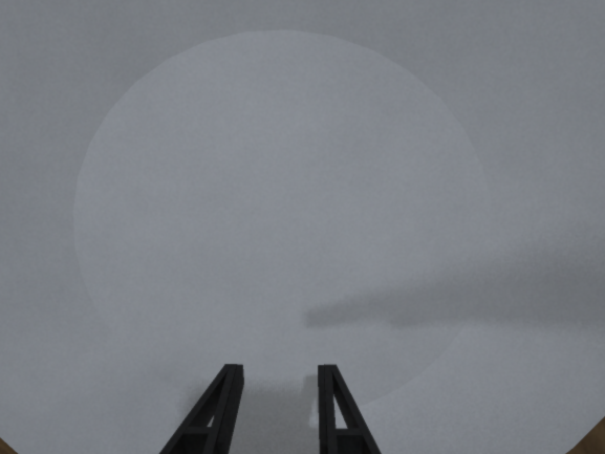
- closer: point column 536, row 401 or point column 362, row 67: point column 362, row 67
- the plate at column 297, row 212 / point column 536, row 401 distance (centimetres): 11
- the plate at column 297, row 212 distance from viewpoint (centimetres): 14
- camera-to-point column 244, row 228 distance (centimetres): 14
